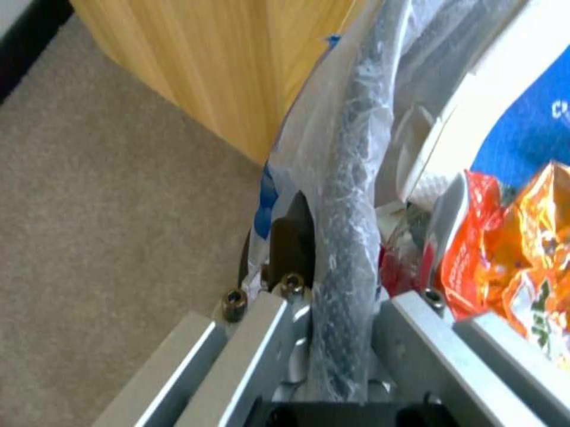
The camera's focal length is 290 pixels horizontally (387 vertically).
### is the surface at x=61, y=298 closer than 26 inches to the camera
yes

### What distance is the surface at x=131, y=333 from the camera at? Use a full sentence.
The depth of the surface at x=131, y=333 is 16 inches.

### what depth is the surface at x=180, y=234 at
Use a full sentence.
The camera is separated from the surface at x=180, y=234 by 17 inches.

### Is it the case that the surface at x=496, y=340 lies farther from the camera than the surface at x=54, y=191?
no

